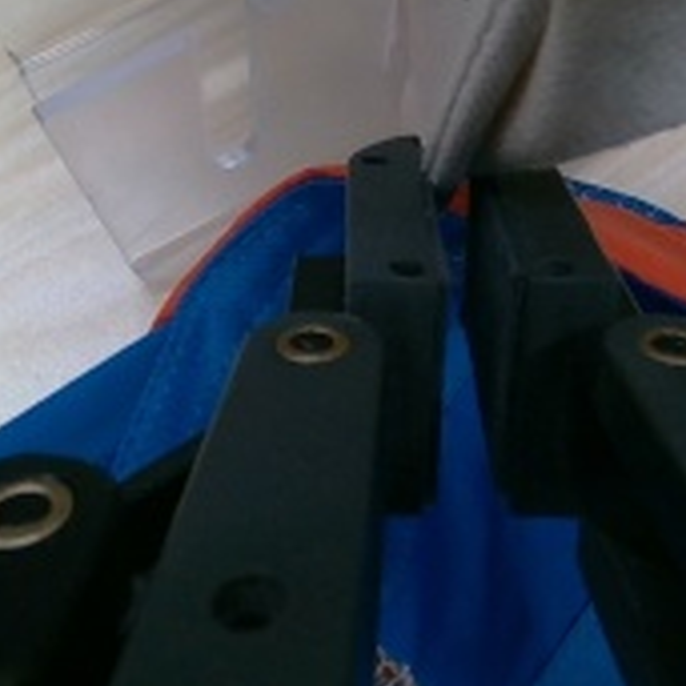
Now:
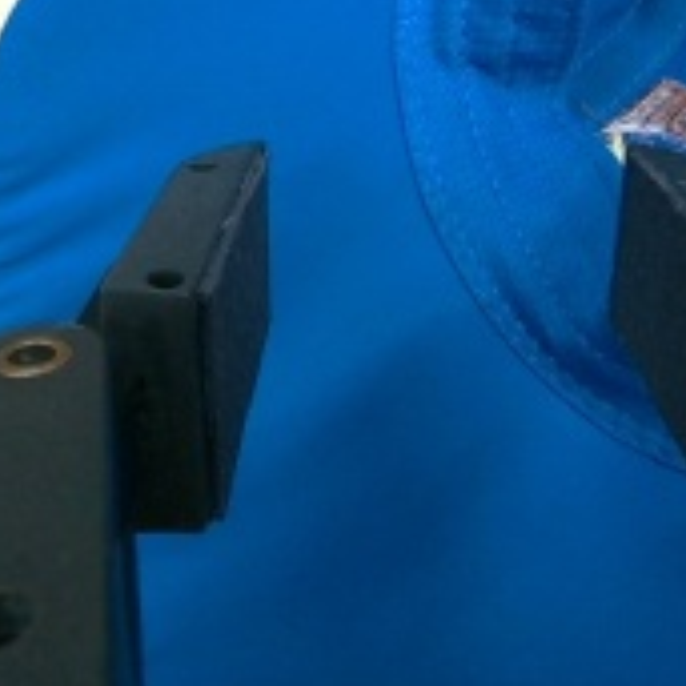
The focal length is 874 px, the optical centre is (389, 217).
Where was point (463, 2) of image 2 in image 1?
hidden
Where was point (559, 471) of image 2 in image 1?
out of view
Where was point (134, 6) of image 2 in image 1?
out of view
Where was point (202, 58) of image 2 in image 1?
out of view
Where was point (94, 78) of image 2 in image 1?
out of view
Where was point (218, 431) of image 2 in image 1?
on the gripper
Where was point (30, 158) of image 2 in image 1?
out of view
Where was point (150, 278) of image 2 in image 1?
on the gripper
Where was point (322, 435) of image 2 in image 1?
out of view
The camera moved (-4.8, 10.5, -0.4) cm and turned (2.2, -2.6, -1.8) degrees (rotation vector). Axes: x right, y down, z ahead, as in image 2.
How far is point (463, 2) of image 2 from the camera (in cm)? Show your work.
Match in image 1: hidden, so can't triangulate
Depth ≈ 14.0 cm
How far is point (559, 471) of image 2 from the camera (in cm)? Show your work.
Match in image 1: out of view, so can't triangulate
Depth ≈ 12.5 cm
